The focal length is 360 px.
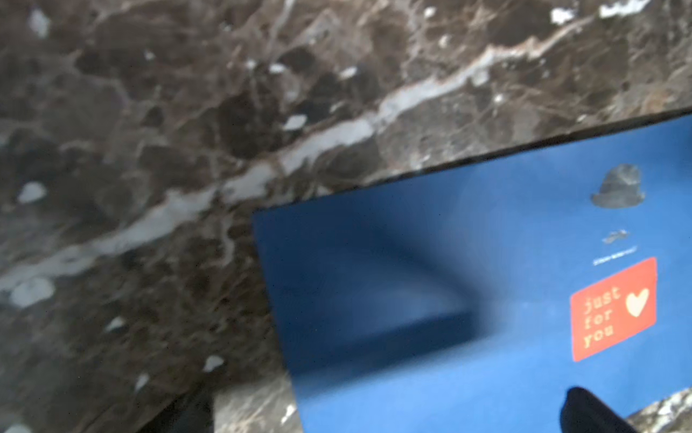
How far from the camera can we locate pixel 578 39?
9.1 cm

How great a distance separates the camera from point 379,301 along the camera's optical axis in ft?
0.332

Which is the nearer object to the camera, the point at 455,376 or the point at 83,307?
the point at 83,307

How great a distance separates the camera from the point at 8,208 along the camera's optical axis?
0.078m

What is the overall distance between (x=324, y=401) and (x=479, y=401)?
53 mm

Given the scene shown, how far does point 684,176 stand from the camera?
0.366ft

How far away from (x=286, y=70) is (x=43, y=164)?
5.0 centimetres

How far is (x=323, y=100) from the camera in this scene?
8.3cm

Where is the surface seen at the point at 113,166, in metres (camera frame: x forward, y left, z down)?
(0.079, 0.047, -0.010)

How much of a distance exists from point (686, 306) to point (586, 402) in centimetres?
9.0

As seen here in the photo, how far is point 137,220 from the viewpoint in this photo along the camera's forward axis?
0.083m

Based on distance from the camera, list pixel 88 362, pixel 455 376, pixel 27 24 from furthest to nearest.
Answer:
pixel 455 376 > pixel 88 362 > pixel 27 24

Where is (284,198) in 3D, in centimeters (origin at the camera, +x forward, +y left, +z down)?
(8.8, 1.4, -0.4)

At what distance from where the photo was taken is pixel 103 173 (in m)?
0.079

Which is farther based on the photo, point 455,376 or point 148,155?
point 455,376

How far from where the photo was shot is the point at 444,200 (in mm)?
96

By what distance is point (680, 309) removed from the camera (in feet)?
0.429

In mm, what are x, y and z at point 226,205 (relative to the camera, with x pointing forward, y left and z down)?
(86, 27, -3)

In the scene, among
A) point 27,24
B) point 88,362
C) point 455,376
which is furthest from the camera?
point 455,376

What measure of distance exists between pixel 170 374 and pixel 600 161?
0.131 meters

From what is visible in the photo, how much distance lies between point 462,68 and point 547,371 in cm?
10.2

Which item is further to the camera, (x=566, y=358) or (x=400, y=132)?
(x=566, y=358)

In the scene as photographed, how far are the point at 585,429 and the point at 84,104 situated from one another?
0.126 m
